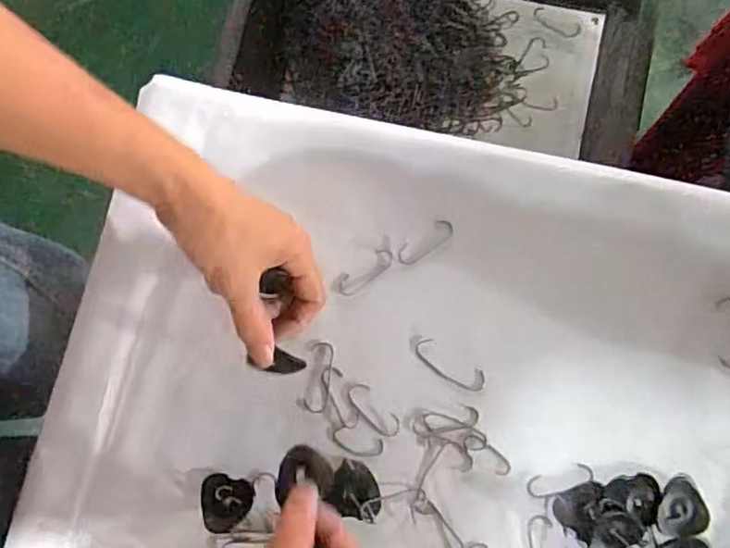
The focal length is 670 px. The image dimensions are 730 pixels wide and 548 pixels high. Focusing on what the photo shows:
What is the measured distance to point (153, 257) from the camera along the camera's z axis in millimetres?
451

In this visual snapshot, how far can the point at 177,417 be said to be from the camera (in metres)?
0.44

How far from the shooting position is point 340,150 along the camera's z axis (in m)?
0.46

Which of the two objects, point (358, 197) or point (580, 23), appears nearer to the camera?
point (358, 197)

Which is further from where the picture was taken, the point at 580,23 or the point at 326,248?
the point at 580,23

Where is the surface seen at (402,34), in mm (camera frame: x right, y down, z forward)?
(35, -227, 638)

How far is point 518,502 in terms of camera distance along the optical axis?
0.42m

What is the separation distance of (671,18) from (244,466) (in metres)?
1.04

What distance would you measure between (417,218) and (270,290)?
0.12m

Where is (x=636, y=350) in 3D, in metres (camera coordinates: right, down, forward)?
(0.177, 0.050, 0.439)

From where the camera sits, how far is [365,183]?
1.497 ft

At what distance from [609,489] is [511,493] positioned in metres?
0.06

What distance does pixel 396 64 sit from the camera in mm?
636

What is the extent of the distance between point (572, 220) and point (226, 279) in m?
0.23

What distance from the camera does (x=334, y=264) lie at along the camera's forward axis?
0.45 metres

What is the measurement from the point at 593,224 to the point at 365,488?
0.753 feet

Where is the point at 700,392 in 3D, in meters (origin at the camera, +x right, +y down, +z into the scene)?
(0.216, 0.076, 0.432)

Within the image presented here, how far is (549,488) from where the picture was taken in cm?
42.5

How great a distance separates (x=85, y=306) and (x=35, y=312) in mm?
71

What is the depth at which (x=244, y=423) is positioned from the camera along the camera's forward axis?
43.9 cm
